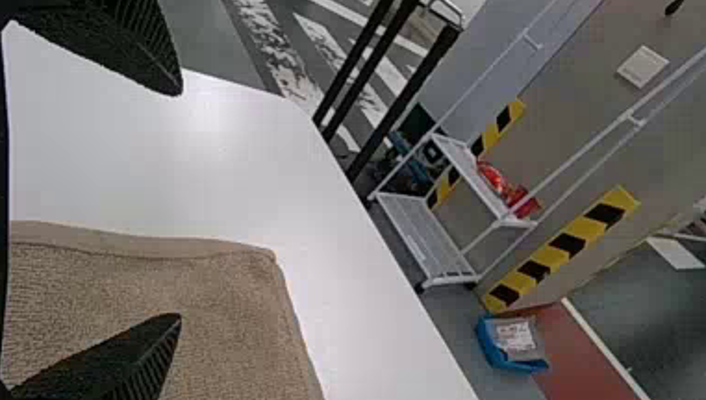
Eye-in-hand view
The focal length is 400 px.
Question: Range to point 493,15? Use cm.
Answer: 207.3

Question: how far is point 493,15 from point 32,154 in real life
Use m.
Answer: 2.247

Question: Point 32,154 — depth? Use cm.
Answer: 24.1

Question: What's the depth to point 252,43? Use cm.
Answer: 281.1

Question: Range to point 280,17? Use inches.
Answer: 142.0

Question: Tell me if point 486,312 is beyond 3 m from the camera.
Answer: no

